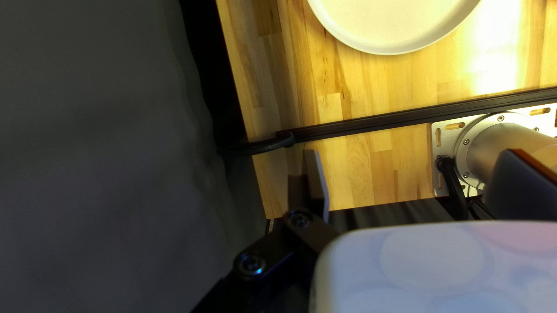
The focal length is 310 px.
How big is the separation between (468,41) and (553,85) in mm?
140

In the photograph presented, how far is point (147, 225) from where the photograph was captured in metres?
0.382

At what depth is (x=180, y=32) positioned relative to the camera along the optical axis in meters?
0.541

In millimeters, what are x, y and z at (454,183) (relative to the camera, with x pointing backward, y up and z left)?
(-468, -30, -267)

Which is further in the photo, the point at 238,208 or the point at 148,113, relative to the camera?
the point at 238,208

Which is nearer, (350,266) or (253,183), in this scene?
(350,266)

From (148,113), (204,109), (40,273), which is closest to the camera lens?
(40,273)

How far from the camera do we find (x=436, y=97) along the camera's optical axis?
0.458 meters

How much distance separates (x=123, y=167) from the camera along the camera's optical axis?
354 mm

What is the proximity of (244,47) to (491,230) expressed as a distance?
17.02 inches

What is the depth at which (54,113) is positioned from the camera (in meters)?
0.278

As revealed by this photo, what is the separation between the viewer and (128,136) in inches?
14.55

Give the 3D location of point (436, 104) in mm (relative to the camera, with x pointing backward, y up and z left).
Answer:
(-461, 87, -237)

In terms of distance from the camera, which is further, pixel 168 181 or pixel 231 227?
pixel 231 227

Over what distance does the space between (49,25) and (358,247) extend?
0.345 metres

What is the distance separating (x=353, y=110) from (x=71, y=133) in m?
0.363

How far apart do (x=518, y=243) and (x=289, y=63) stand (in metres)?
0.420

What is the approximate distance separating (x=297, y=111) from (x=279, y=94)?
3.8 centimetres

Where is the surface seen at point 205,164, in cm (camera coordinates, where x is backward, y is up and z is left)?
(-56.2, -0.3, 13.0)

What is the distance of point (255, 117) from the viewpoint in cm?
48.9

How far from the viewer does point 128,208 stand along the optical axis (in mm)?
352

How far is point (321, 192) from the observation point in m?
0.112

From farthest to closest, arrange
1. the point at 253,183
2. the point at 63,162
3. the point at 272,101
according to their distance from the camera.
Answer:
the point at 253,183, the point at 272,101, the point at 63,162
